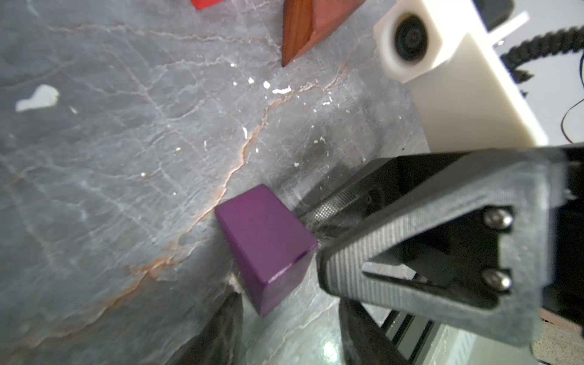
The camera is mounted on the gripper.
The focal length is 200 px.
side offset from the gripper to the purple triangle located at 266,249: Left by 1.0 cm
fingers-to-purple triangle located at 266,249 vertical offset, gripper frame: Up by 2.8 cm
